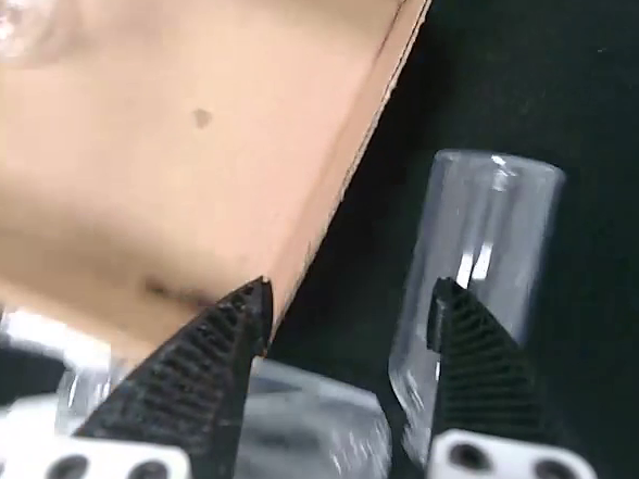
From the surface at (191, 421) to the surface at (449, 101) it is 14.9 centimeters.
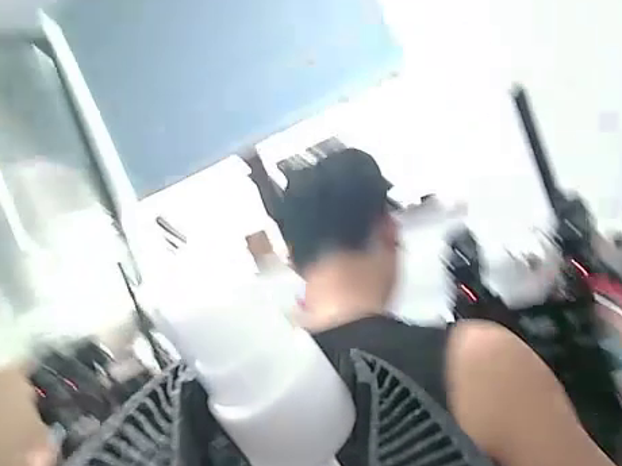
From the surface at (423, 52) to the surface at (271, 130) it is 77.8 centimeters.
